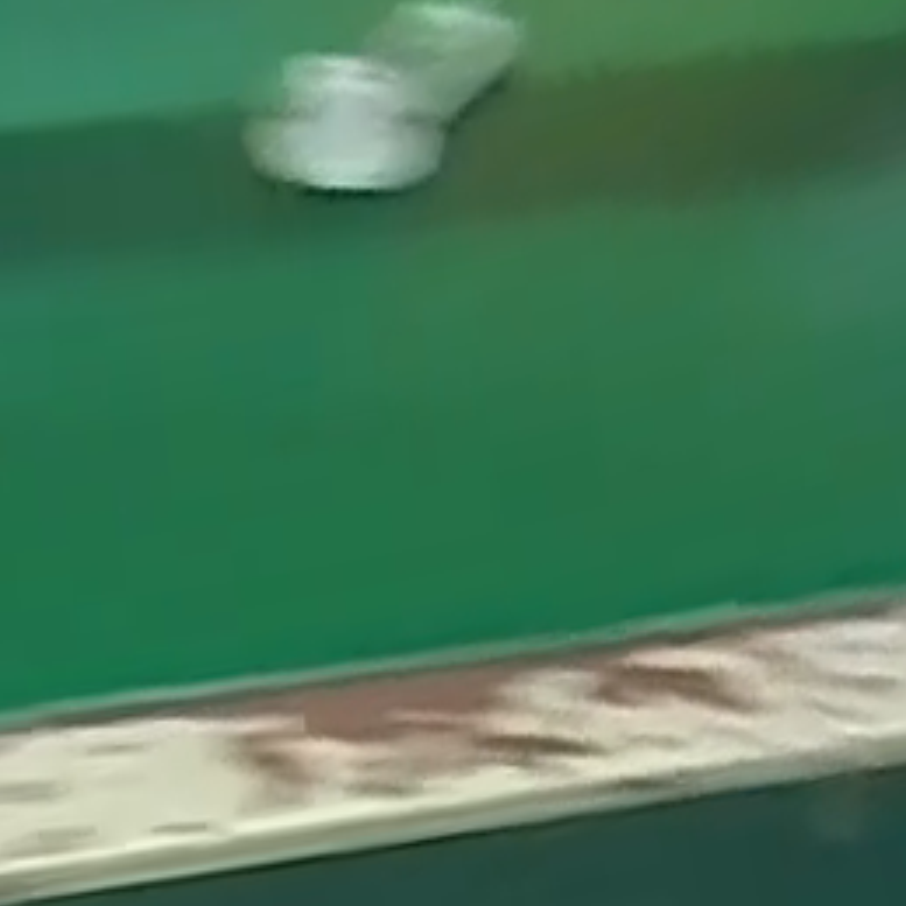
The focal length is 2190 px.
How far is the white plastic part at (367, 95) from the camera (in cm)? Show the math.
Endpoints: (254, 166), (521, 24)
True span ≈ 8.7 cm
Span in the image = √((521 − 254)² + (166 − 24)²) = 302 px
Distance = focal length × true span ÷ span in the image = 2190 × 8.7 ÷ 302 = 63.1 cm
